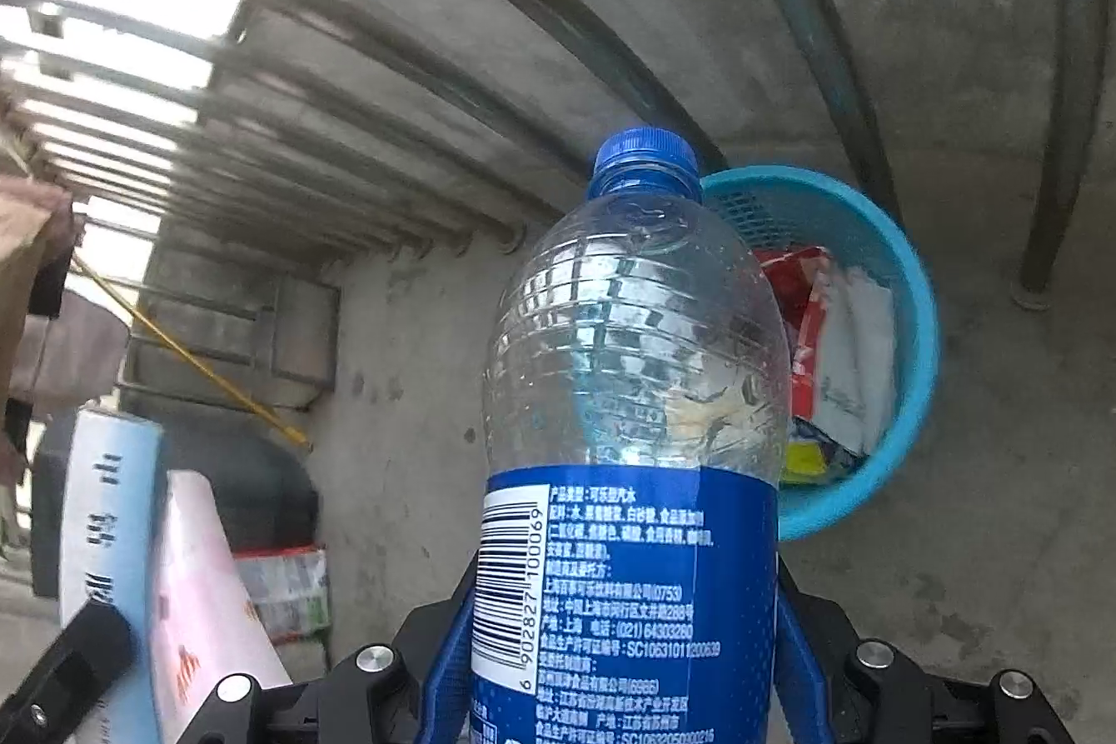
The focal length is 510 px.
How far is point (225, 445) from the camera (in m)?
0.995
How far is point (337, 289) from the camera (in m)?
1.214
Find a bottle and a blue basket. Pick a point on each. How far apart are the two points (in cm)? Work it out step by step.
Bottle: at (637, 353), depth ~ 9.1 cm
Blue basket: at (776, 207), depth ~ 32.3 cm
Gap in the image plane ~ 17.6 cm
Depth gap = 32.3 - 9.1 = 23.2 cm
Straight-line distance = sqrt(gap in the image plane**2 + depth gap**2) = sqrt(17.6**2 + 23.2**2) = 29.1 cm
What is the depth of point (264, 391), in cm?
116.3
